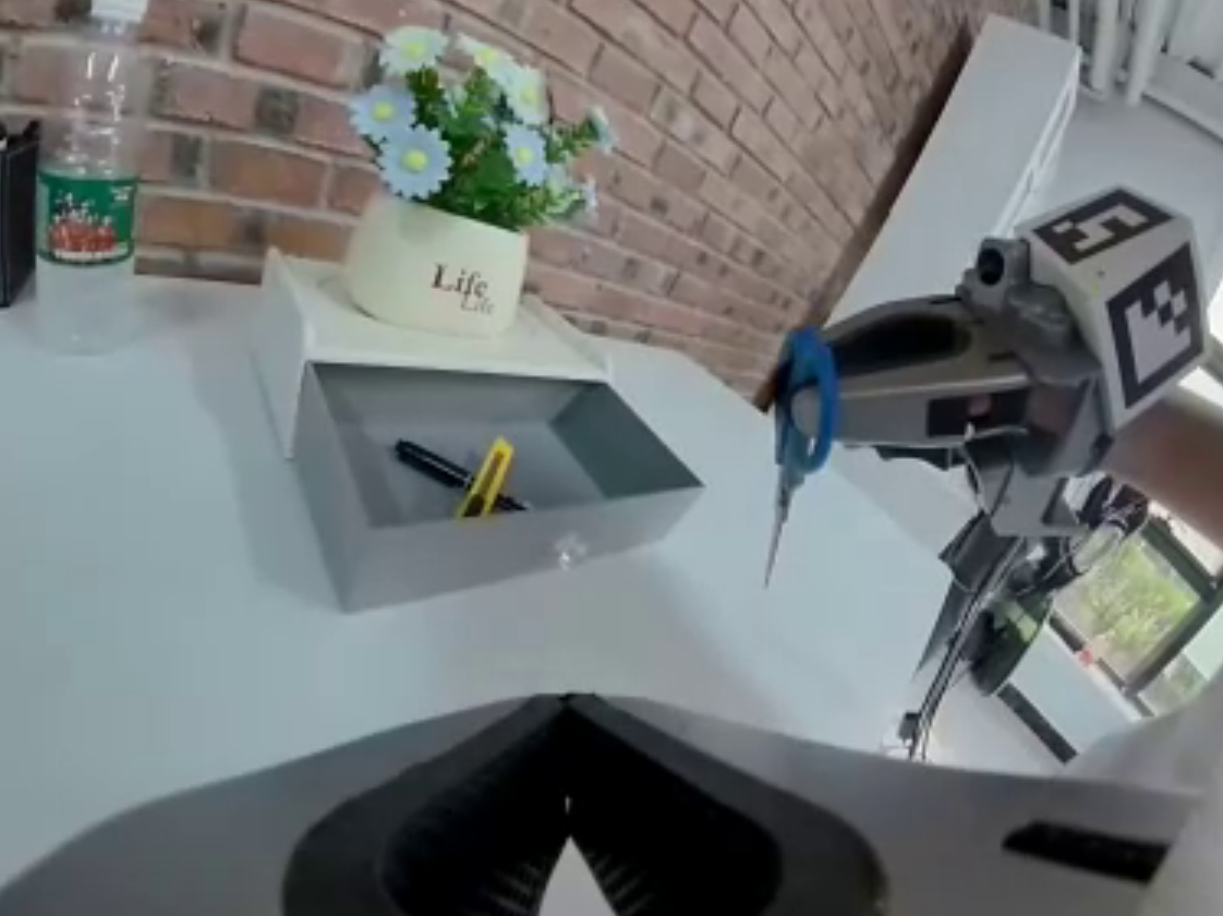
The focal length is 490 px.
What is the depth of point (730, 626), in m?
0.312
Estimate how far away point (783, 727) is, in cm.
25.2
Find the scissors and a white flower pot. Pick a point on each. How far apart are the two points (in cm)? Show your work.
Scissors: pixel (809, 361), depth ≈ 18.7 cm
White flower pot: pixel (423, 269), depth ≈ 29.0 cm
Difference in the image plane ≈ 19.8 cm
Depth difference = 29.0 − 18.7 = 10.3 cm
Straight-line distance = √(difference in the image plane² + depth difference²) = √(19.8² + 10.3²) = 22.3 cm
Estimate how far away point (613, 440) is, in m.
0.387
